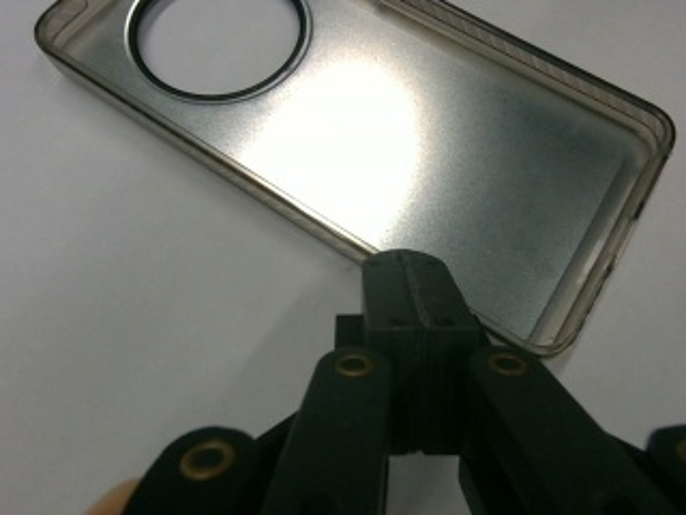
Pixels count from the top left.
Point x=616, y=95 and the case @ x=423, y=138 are 0.059m apart.
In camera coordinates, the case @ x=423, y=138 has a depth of 0.135m.
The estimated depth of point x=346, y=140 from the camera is 0.135m.
